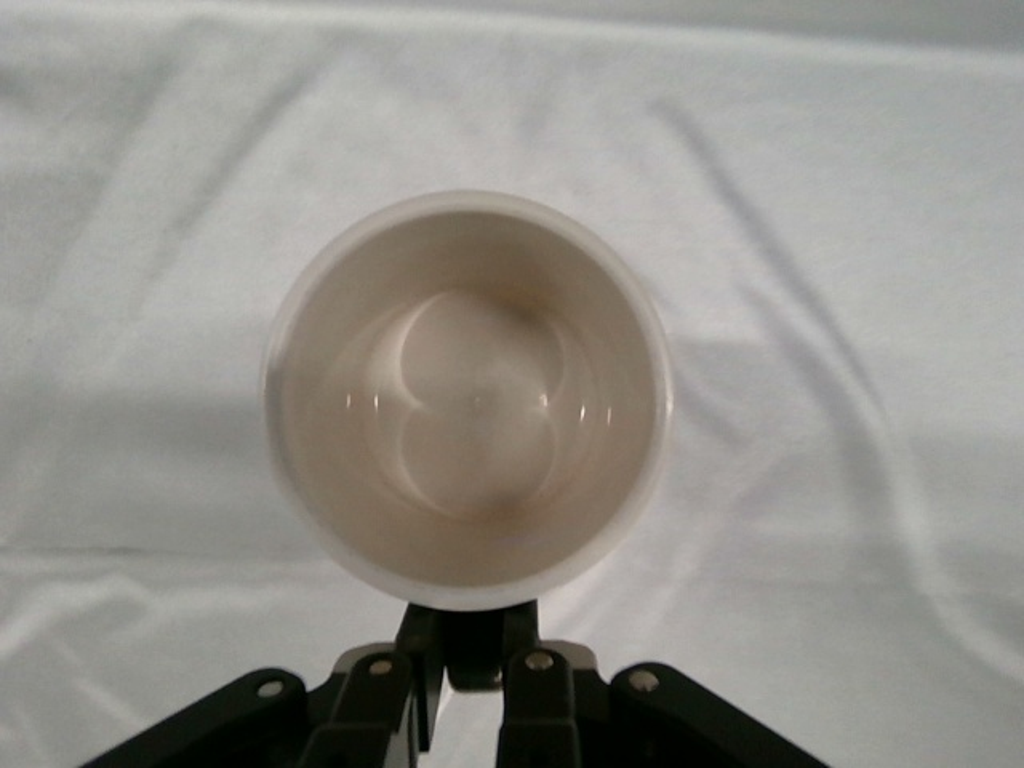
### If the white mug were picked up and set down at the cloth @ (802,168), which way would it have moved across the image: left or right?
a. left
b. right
b

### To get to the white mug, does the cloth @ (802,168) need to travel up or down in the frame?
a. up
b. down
b

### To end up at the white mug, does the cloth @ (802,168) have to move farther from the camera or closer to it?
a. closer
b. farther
a

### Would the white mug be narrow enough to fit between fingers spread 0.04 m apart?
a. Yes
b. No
b

